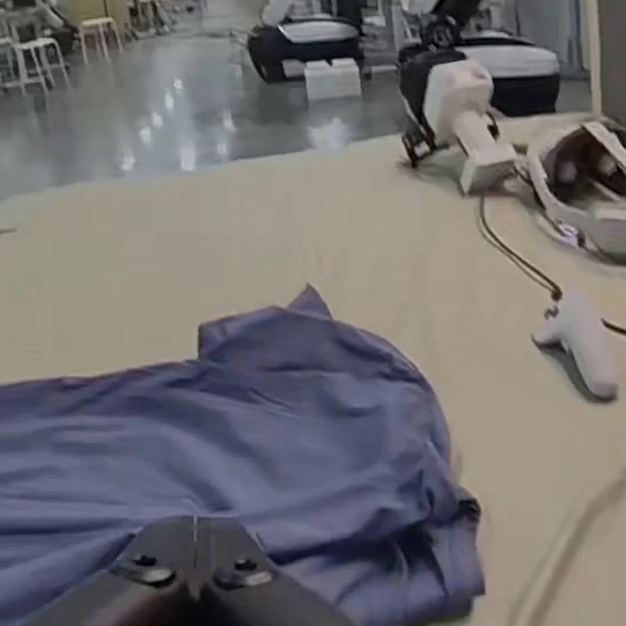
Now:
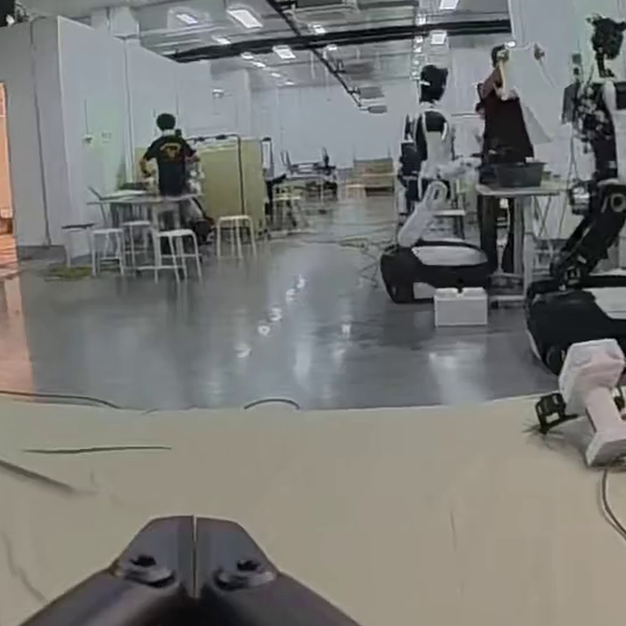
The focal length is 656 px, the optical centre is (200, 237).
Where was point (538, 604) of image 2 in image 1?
[420, 330]
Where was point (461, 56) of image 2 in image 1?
out of view
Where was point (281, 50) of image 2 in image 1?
out of view
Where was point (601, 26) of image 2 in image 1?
out of view
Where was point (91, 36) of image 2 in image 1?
out of view
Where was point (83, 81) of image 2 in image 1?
out of view
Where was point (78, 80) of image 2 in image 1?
out of view
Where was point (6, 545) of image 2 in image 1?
out of view
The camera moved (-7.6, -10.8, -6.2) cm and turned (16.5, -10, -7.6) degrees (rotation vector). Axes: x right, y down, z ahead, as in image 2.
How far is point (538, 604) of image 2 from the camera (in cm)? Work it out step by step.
Same point in image 1: (420, 330)
Lens distortion: too large to triangulate
Estimated depth ~ 58.2 cm
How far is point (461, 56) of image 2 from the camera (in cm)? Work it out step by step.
Same point in image 1: out of view, so can't triangulate
Estimated depth ~ 783.1 cm
